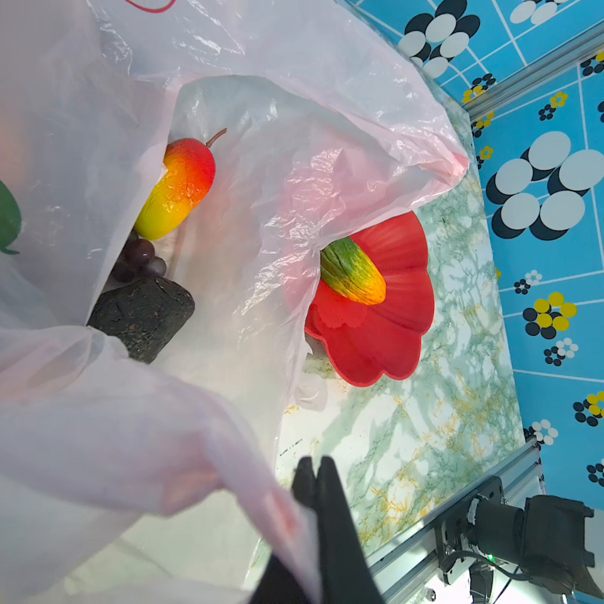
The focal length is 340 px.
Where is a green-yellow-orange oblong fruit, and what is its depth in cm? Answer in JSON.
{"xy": [351, 275], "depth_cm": 36.1}
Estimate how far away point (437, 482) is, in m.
0.463
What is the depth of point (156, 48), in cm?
17.5
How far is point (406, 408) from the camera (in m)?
0.448
